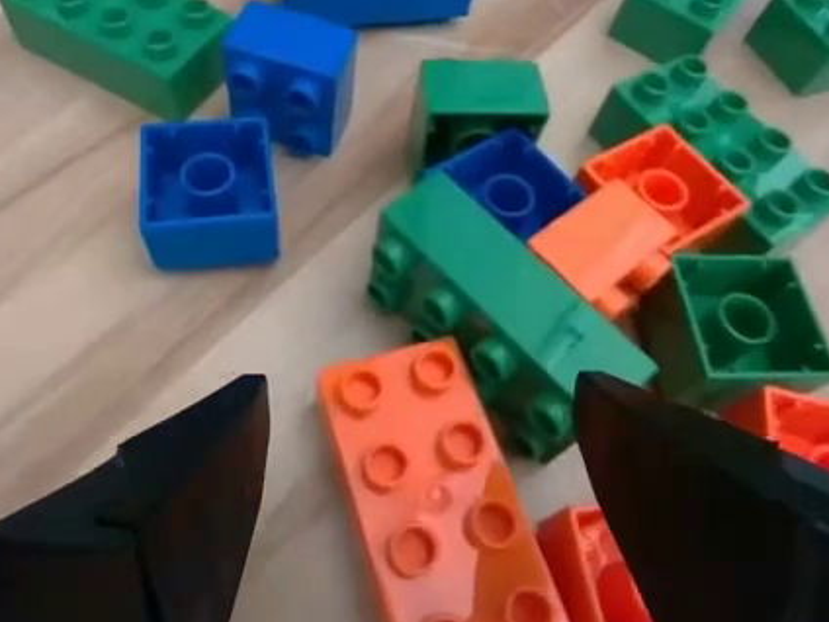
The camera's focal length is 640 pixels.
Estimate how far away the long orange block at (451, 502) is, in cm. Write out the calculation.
Physical span ~ 3.1 cm
Endpoints: (357, 530), (513, 484)
Span in the image = sqrt((513 - 357)**2 + (530 - 484)**2) = 163 px
Distance from the camera = focal length * physical span / span in the image = 640 * 3.1 / 163 = 12.2 cm
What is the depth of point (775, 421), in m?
0.133
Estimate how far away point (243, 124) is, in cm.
15.9
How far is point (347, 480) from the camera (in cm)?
12.3
